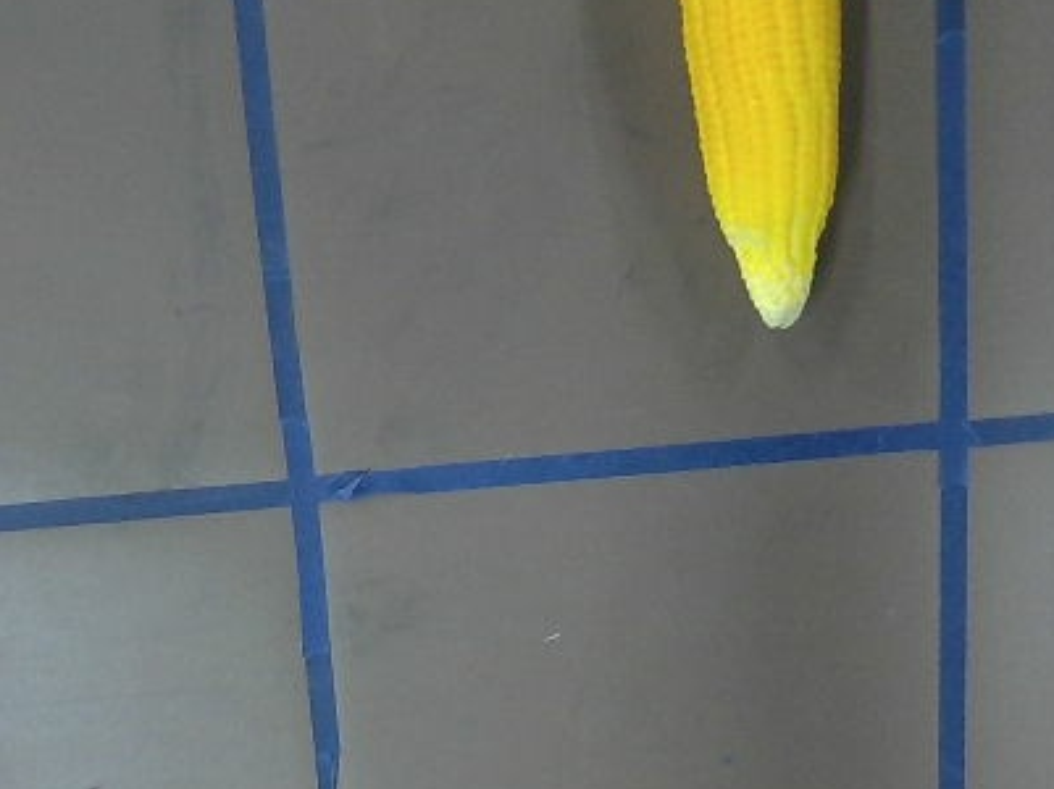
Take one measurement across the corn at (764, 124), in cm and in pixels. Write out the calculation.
True span ≈ 4.4 cm
Edge pixels: (697, 124), (839, 124)
Span in the image = 839 − 697 = 142 px
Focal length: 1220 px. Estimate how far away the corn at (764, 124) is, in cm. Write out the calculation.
Distance = focal length × true span ÷ span in the image = 1220 × 4.4 ÷ 142 = 37.8 cm
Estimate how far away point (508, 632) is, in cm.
45.8
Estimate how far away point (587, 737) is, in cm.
46.6
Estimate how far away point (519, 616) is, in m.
0.456
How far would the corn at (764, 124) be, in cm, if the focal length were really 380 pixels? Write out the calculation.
Distance = focal length × true span ÷ span in the image = 380 × 4.4 ÷ 142 = 11.8 cm
